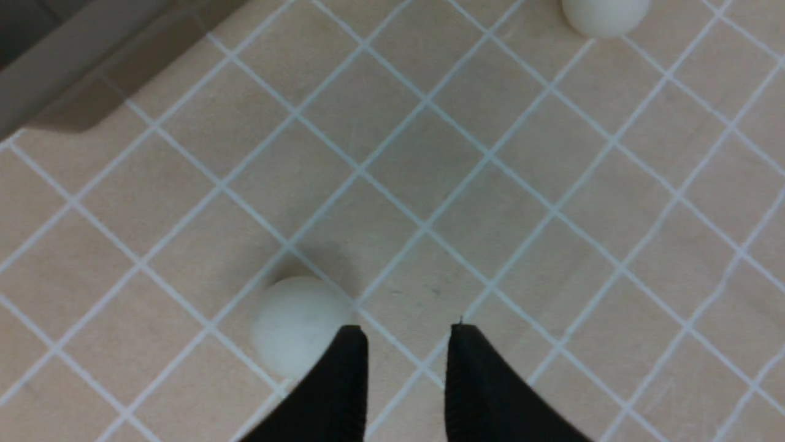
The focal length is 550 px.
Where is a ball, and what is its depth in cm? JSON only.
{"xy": [295, 322], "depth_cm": 20.7}
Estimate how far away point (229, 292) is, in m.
0.24
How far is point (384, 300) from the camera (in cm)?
24.3
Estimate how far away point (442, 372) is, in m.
0.24
